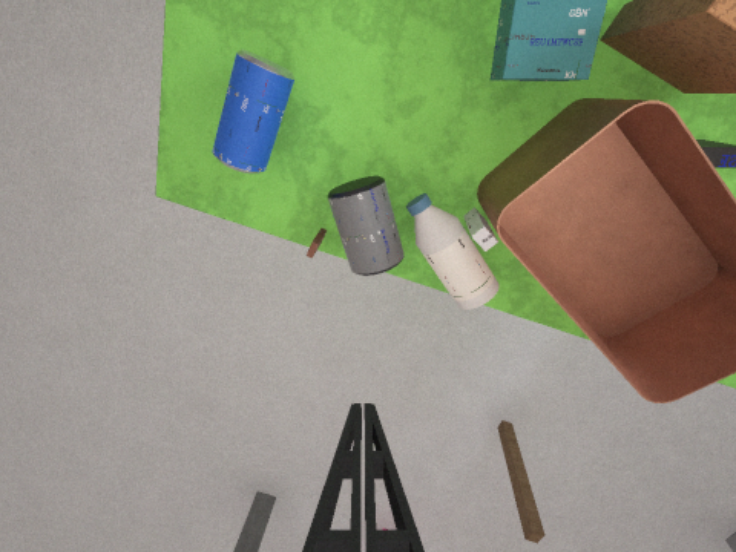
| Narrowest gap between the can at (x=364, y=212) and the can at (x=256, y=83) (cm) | 8.5 |
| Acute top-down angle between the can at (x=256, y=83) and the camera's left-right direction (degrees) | 65 |
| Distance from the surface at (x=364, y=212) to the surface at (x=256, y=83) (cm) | 17.9 |
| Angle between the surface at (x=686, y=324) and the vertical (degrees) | 0 |
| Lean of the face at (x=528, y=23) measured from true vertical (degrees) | 90 |
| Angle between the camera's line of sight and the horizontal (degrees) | 64 |
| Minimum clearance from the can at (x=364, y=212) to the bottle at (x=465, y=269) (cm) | 1.7 |
